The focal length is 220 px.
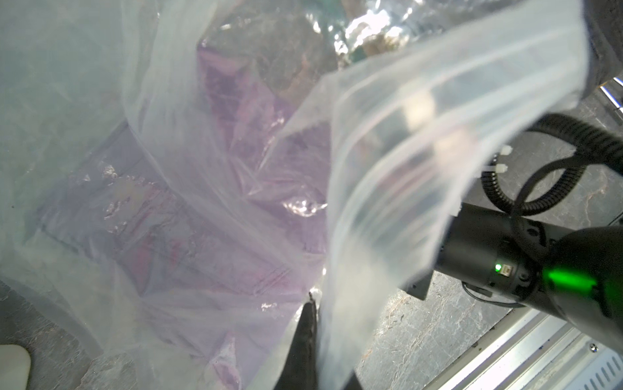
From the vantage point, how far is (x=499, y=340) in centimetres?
27.6

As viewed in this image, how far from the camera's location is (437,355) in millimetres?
265

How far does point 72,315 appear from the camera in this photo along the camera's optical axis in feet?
0.76

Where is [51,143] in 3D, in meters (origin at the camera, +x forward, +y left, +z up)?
(0.244, 0.280, 0.052)

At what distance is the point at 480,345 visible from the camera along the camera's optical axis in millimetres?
273

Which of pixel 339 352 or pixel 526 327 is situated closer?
pixel 339 352

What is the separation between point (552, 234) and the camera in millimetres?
141

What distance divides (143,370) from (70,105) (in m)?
0.28

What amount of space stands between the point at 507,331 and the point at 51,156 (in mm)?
563

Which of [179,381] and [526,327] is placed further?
[526,327]

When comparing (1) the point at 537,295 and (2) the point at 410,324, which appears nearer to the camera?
(1) the point at 537,295

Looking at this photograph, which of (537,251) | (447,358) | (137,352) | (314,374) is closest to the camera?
(314,374)

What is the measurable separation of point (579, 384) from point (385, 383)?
0.25 metres

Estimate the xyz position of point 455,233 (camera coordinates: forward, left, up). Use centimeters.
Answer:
(15.5, -10.2, -2.5)

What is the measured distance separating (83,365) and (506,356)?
0.47m

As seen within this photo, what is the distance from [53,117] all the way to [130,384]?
276 millimetres

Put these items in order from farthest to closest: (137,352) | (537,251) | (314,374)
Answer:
(137,352) → (537,251) → (314,374)

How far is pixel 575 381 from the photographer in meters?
0.28

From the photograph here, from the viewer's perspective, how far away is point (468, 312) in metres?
0.28

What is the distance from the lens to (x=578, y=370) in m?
0.28

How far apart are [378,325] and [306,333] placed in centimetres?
22.8

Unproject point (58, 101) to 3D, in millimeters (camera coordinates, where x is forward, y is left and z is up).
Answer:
(248, 278, 97)

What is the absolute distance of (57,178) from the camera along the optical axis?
0.24 metres
